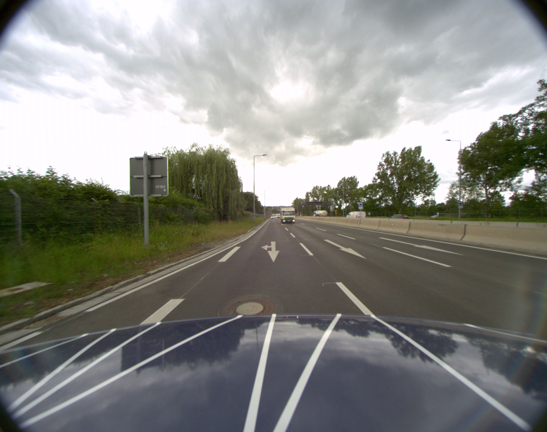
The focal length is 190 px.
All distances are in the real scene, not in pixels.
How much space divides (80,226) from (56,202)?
141cm

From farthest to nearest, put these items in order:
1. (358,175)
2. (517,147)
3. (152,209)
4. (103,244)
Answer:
(358,175) > (517,147) > (152,209) > (103,244)

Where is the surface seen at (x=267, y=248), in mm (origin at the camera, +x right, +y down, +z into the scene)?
(-353, 1528, 9743)

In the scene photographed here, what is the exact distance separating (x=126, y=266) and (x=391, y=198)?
62.8 m

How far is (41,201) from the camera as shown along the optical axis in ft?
22.9

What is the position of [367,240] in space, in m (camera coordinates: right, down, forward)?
(5.22, 1.28, 10.77)

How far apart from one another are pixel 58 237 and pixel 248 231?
1328 cm

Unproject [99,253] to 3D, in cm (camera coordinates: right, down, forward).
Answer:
(-589, 118, 647)

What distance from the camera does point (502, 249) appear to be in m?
6.97

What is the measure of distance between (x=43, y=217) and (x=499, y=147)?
30.6 meters

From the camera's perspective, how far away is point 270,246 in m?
10.1

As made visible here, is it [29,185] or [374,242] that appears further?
[374,242]

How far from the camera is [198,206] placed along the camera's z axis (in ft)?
70.0

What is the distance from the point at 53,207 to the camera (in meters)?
6.70

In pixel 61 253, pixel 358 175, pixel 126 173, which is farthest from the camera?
pixel 358 175

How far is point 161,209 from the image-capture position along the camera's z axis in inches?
514

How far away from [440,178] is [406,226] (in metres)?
45.4

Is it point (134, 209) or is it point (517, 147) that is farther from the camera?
point (517, 147)

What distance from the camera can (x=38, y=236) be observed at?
20.2 feet

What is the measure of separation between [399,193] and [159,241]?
182 feet

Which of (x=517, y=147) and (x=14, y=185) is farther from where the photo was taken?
(x=517, y=147)

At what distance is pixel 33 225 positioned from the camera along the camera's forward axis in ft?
21.7

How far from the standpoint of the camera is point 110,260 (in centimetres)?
621
